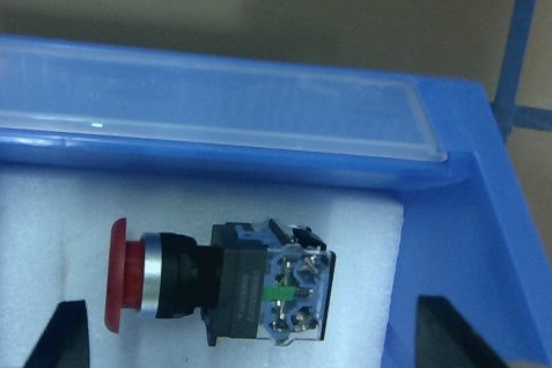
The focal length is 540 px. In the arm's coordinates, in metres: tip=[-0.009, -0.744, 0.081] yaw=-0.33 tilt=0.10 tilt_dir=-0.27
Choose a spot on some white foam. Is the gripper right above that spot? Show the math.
White foam: at (36, 221)
Going straight down, the gripper lands at: (233, 274)
Offset right in the picture: about -0.072 m
Offset up in the picture: about 0.015 m
Picture right, in the arm's axes = (cos(yaw), sin(yaw)) = (cos(-0.33), sin(-0.33)) = (0.946, -0.324)
Picture up, in the arm's axes = (-sin(yaw), cos(yaw)) = (0.324, 0.946)
Move = offset right * picture right + offset up * picture up = -0.072 * (0.946, -0.324) + 0.015 * (0.324, 0.946) = (-0.063, 0.038) m
Target = tip + move = (-0.009, -0.744) + (-0.063, 0.038) = (-0.072, -0.706) m
Distance to move = sqrt((-0.063)^2 + 0.038^2) = 0.074 m
Lined up (within 0.02 m)? 0.074 >= 0.02, so no
